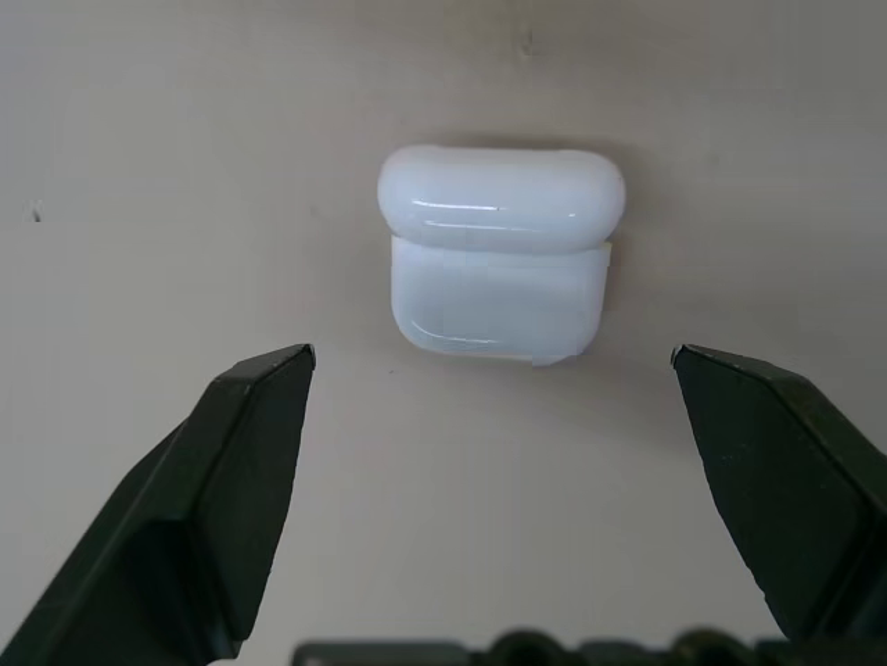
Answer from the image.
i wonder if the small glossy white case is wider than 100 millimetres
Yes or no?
No

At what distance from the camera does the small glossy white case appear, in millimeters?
111 millimetres

